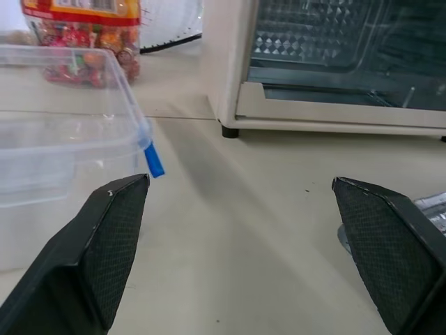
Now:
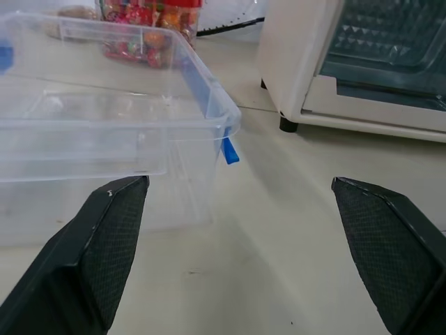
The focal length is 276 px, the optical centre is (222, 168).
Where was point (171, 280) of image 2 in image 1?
hidden
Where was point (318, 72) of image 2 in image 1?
[245, 79]
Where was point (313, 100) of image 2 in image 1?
[244, 106]
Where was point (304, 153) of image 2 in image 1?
[244, 157]
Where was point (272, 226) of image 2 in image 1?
[207, 230]
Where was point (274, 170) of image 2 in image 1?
[213, 176]
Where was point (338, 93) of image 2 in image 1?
[266, 97]
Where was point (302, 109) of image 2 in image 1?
[236, 115]
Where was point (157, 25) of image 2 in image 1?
[95, 45]
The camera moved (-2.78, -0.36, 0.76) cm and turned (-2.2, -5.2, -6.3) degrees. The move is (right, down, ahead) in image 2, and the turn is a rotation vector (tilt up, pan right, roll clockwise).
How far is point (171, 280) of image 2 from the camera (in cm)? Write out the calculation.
Match in image 1: hidden, so can't triangulate
Depth by eye ≈ 13.0 cm
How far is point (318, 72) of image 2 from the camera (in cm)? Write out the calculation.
Match in image 1: (245, 79)
Lens distortion: small
Corrected for the turn = (245, 79) rotated by (2.2, 5.2, 6.3) degrees = (281, 70)
Parallax in x = 281 − 318 = -37 px
Pixels from centre = 281 − 222 = 59 px
Depth = (focal length × move right − pixels from centre × move ahead) / parallax = (276 × (-2.78) − 59 × 0.76) / (-37) = (-767.28 − 44.84) / (-37) = -812.12 / (-37) = 21.9 cm
